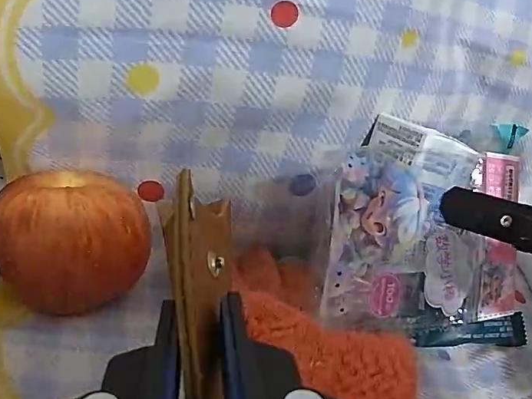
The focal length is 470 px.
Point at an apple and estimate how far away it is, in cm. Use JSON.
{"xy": [69, 239], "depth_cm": 20.2}
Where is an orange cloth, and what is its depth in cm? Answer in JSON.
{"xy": [363, 370], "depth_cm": 17.5}
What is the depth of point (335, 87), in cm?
22.2
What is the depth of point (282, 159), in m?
0.250
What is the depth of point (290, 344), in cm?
18.0
